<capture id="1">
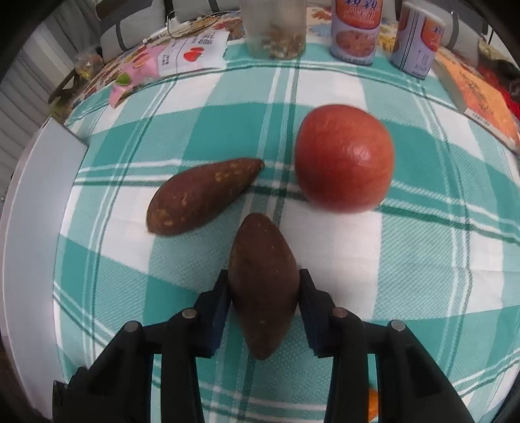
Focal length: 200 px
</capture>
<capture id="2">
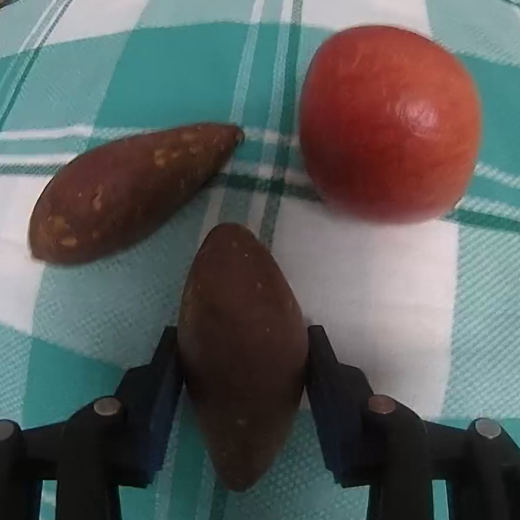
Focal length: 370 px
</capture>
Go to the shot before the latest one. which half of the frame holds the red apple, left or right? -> right
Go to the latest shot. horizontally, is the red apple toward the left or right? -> right
